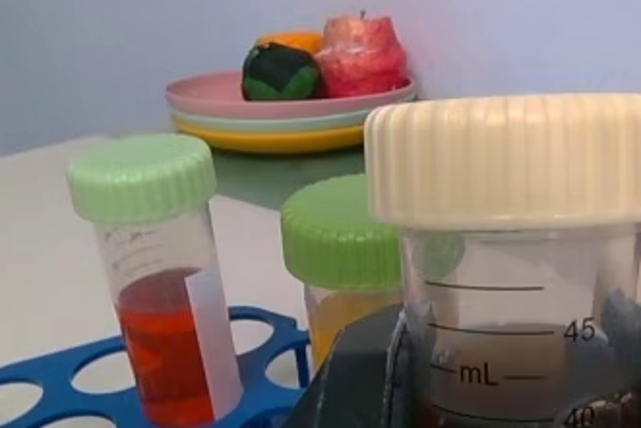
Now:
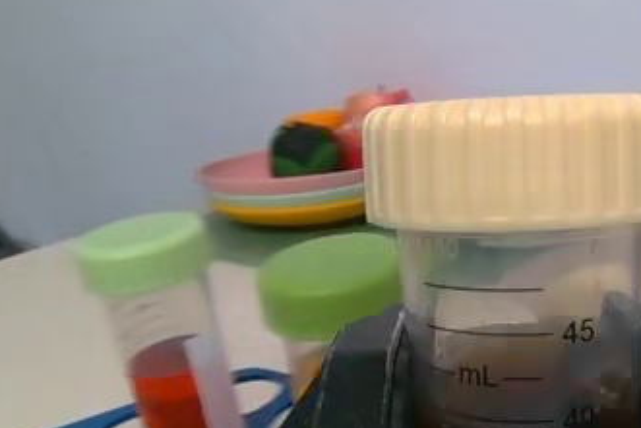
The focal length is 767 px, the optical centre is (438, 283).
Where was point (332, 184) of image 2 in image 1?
[309, 113]
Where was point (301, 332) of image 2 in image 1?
[324, 276]
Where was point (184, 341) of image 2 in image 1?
[184, 277]
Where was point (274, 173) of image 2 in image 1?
[246, 96]
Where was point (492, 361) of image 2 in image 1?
moved
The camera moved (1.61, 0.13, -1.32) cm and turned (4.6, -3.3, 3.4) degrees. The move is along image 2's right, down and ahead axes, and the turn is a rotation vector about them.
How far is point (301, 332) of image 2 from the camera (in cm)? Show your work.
Match in image 1: (324, 276)
Lens distortion: small
With the camera's turn undone = (324, 276) rotated by (-4.6, 3.3, -3.4) degrees = (370, 343)
Disparity in x = 370 - 301 = 69 px
Pixels from centre = 370 - 438 = -68 px
Depth = (focal length * move right - pixels from centre * move ahead) / disparity = (767 * 1.61 - (-68) * (-1.32)) / 69 = (1234.87 - 89.76) / 69 = 1145.11 / 69 = 16.6 cm
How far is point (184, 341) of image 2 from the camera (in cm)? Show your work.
Match in image 1: (184, 277)
Lens distortion: small
With the camera's turn undone = (184, 277) rotated by (-4.6, 3.3, -3.4) degrees = (233, 352)
Disparity in x = 233 - 184 = 49 px
Pixels from centre = 233 - 438 = -205 px
Depth = (focal length * move right - pixels from centre * move ahead) / disparity = (767 * 1.61 - (-205) * (-1.32)) / 49 = (1234.87 - 270.6) / 49 = 964.27 / 49 = 19.7 cm
